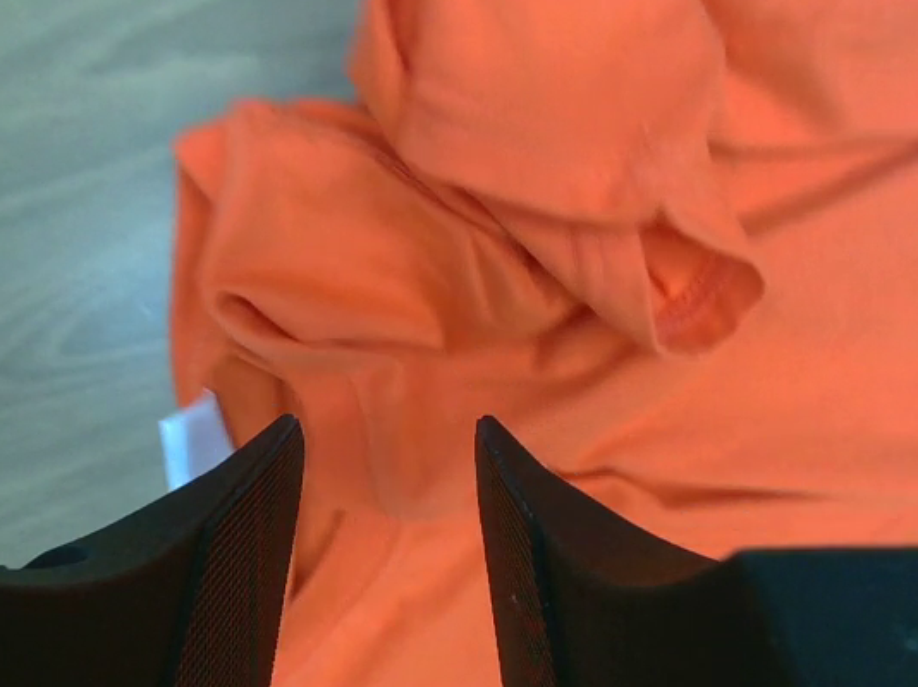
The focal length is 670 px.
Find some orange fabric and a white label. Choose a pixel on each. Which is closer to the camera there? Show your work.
Orange fabric: pixel (628, 210), depth ≈ 16.3 cm
White label: pixel (196, 445), depth ≈ 19.3 cm
Depths: 16.3 < 19.3
Answer: orange fabric
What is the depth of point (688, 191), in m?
0.166
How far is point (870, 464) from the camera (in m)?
0.237
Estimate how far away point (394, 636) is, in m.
0.245
